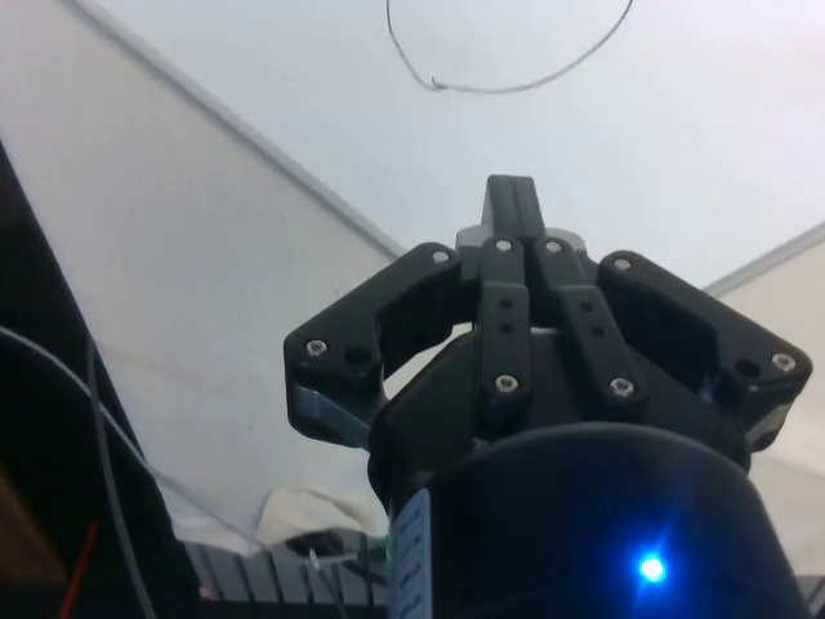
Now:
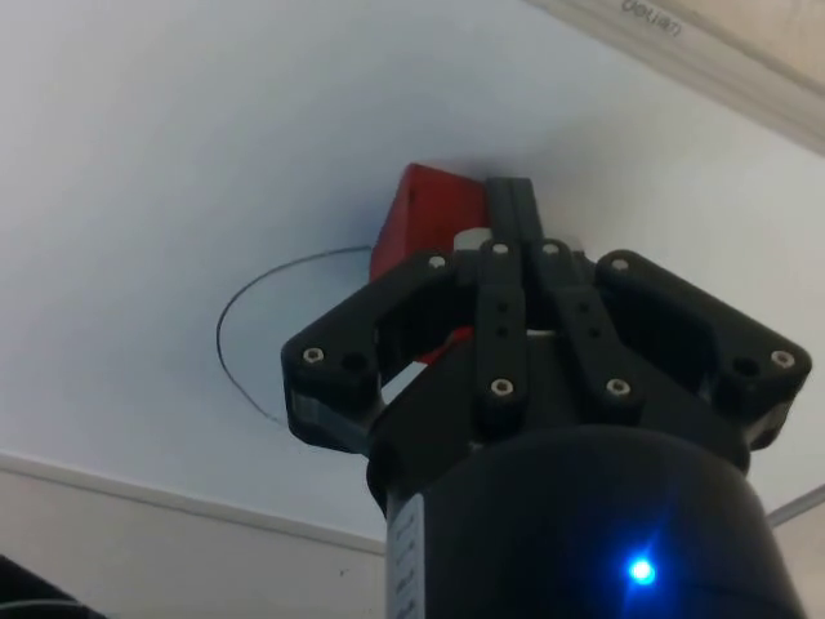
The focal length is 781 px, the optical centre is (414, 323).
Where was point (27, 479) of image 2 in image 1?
[128, 73]
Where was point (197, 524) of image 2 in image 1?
[251, 183]
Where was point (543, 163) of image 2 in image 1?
out of view
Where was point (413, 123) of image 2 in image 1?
out of view
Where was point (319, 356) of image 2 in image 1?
moved
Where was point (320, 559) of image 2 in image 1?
[334, 264]
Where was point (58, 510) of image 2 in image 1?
[130, 128]
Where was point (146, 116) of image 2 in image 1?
out of view
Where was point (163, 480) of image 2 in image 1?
[254, 108]
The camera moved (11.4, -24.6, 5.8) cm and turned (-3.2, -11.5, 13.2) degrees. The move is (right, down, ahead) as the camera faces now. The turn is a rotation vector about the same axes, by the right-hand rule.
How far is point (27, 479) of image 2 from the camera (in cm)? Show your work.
In image 1: (128, 73)
Lens distortion: small
Without the rotation = (128, 73) rotated by (3.2, 11.5, -13.2) degrees = (240, 92)
Shift in y = 92 - 479 = -387 px
Pixels from centre = 92 - 323 = -231 px
Depth = (focal length · move down - pixels from centre · move ahead) / shift = (781 · (-24.6) - (-231) · 5.8) / (-387) = (-19212.6 - (-1339.8)) / (-387) = -17872.8 / (-387) = 46.2 cm
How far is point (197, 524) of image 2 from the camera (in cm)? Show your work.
In image 1: (251, 183)
Lens distortion: small
Without the rotation = (251, 183) rotated by (3.2, 11.5, -13.2) degrees = (376, 165)
Shift in y = 165 - 524 = -359 px
Pixels from centre = 165 - 323 = -158 px
Depth = (focal length · move down - pixels from centre · move ahead) / shift = (781 · (-24.6) - (-158) · 5.8) / (-359) = (-19212.6 - (-916.4)) / (-359) = -18296.2 / (-359) = 51.0 cm
